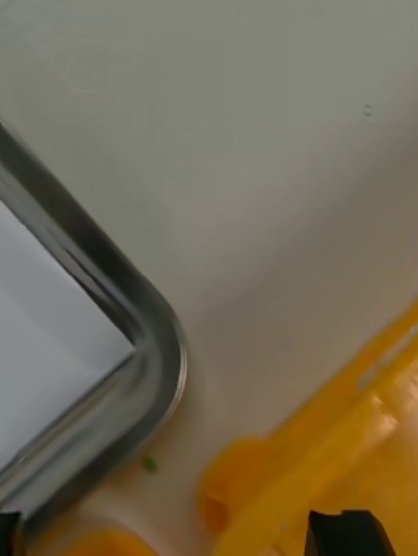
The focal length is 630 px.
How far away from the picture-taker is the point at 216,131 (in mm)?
277

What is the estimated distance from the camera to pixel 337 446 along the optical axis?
0.759 ft

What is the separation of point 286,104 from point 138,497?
189mm

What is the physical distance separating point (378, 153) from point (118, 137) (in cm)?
12.0

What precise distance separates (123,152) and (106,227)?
0.034m

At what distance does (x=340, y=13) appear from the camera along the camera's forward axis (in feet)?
0.920

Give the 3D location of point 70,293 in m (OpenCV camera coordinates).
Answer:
(-0.060, 0.007, 0.272)

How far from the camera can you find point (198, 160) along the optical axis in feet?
0.910

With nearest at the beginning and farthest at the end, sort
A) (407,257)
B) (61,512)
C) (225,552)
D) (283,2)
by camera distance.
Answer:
(225,552) → (61,512) → (283,2) → (407,257)

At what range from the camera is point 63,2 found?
258 millimetres

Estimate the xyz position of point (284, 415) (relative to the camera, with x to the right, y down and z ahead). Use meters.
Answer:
(0.034, 0.062, 0.298)

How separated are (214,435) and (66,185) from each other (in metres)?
0.131

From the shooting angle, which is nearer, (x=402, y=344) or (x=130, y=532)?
(x=402, y=344)

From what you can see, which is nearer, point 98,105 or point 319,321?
point 98,105

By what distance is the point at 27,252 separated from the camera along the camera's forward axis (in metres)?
0.267

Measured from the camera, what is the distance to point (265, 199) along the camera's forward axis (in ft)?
0.935

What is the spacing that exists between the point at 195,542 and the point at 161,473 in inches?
1.42

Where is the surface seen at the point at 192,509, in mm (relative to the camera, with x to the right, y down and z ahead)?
(-8, 105, 295)

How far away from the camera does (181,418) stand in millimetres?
290

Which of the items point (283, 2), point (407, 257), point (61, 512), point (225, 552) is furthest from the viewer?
point (407, 257)

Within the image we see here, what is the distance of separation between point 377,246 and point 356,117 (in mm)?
60

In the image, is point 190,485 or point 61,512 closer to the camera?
point 61,512

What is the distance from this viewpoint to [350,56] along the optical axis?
11.18 inches
